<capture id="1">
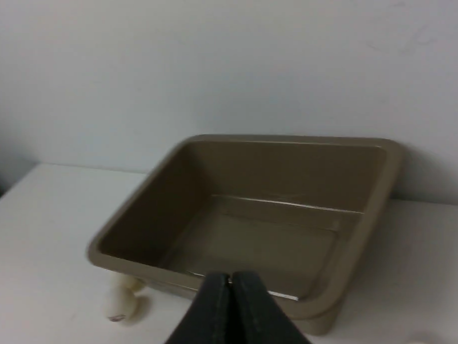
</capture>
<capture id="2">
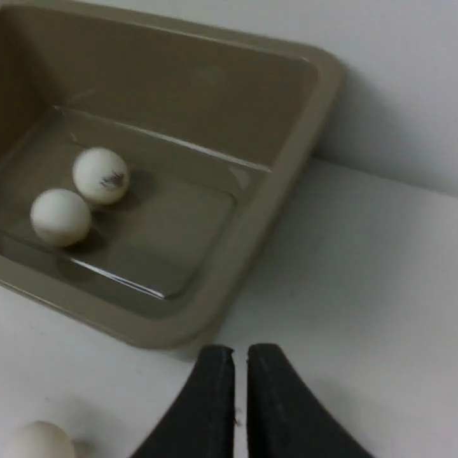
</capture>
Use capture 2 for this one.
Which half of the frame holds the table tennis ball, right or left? left
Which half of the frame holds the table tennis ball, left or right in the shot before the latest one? left
